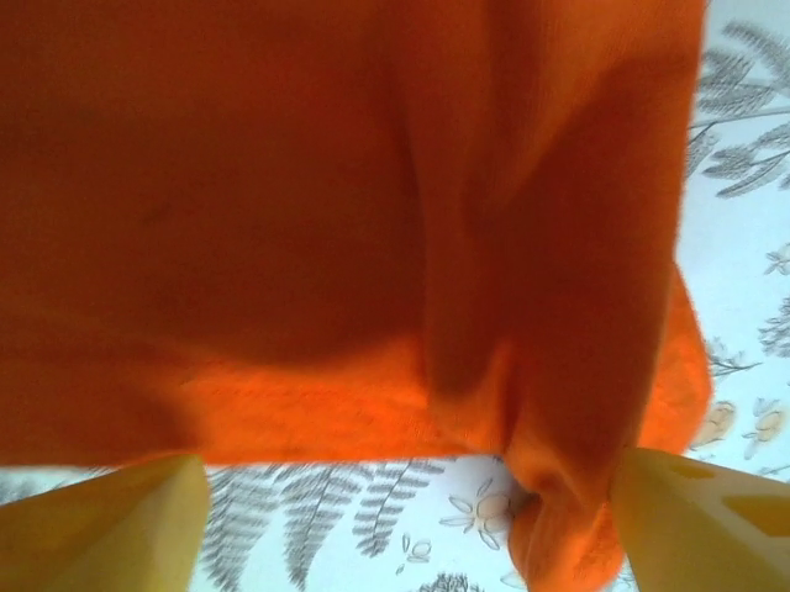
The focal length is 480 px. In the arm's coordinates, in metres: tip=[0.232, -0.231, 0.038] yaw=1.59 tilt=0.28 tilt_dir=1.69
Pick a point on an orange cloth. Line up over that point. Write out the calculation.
Orange cloth: at (347, 228)
Spot straight below the gripper: (386, 417)
Gap right in the image ≈ -0.005 m
Gap up in the image ≈ 0.044 m
Image right, in the arm's axes = (cos(yaw), sin(yaw)) = (cos(1.59), sin(1.59)) = (-0.019, 1.000)
Image up, in the arm's axes = (-sin(yaw), cos(yaw)) = (-1.000, -0.019)
Move = gap right × image right + gap up × image up = -0.005 × (-0.019, 1.000) + 0.044 × (-1.000, -0.019) = (-0.044, -0.006) m
New position = tip + move = (0.232, -0.231) + (-0.044, -0.006) = (0.188, -0.237) m
Distance to move = √((-0.044)² + (-0.006)²) = 0.044 m
Lined up before moving (within 0.02 m)? 0.044 ≥ 0.02, so no
